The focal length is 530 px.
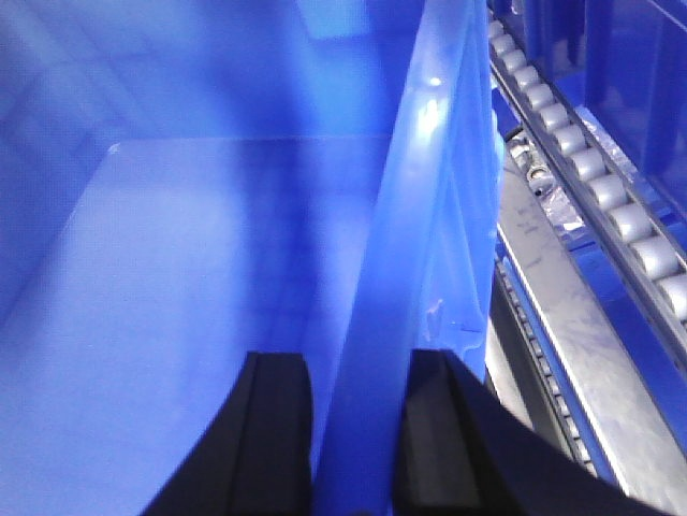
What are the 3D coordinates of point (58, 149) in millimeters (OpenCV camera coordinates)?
(-197, -64, 369)

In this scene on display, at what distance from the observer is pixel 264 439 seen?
8.1 cm

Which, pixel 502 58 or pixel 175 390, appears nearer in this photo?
pixel 175 390

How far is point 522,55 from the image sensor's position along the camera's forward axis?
1.892 ft

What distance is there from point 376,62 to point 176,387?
0.209 meters

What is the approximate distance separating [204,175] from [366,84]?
0.139m

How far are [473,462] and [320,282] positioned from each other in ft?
0.754

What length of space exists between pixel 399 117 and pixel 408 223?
34mm

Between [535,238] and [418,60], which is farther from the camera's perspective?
[535,238]

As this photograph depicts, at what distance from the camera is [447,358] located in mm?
107

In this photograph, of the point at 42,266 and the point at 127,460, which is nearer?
the point at 127,460

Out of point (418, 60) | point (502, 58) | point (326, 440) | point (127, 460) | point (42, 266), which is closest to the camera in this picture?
point (326, 440)

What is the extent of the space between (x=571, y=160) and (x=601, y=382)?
22.3cm

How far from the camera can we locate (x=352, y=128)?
1.084ft

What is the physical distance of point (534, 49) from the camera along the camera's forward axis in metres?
0.549

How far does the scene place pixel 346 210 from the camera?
0.320 meters

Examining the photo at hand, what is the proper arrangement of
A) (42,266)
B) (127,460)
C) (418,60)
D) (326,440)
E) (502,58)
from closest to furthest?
(326,440) < (418,60) < (127,460) < (42,266) < (502,58)

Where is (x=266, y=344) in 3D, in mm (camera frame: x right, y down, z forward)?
(-42, 58, 297)

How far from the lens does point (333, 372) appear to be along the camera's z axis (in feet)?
0.930

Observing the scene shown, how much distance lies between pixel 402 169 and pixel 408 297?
29 millimetres

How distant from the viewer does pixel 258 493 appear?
0.070 m

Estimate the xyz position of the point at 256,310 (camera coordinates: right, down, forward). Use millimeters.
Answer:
(-50, 40, 312)

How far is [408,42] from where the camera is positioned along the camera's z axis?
0.901ft
